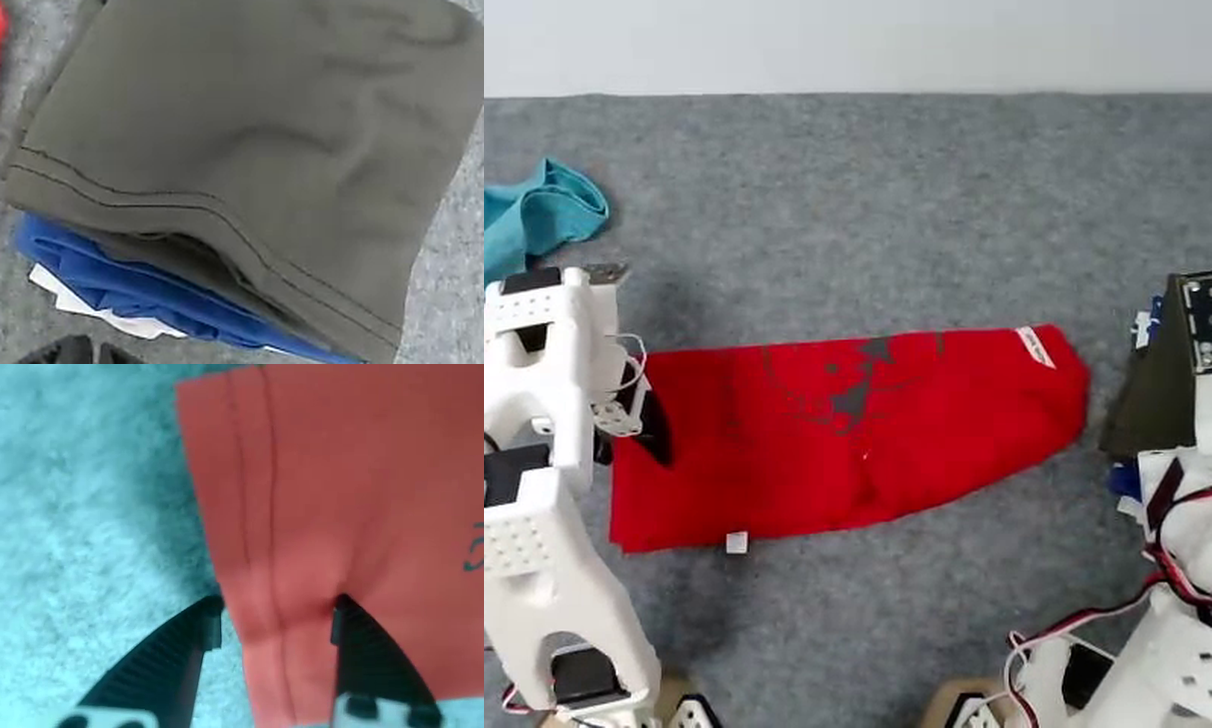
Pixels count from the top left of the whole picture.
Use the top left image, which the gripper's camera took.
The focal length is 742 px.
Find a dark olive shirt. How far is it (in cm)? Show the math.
Pixel: (261, 119)
Edges: (85, 18), (441, 200)
Size in the image = √((441 - 85)² + (200 - 18)²) = 400 px
Actual size ≈ 15.7 cm
Depth = focal length · actual size / size in the image = 742 · 15.7 / 400 = 29.1 cm
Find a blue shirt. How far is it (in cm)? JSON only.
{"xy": [142, 283], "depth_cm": 26.9}
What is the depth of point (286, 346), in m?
0.290
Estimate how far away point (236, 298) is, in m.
0.258
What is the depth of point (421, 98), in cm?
29.5
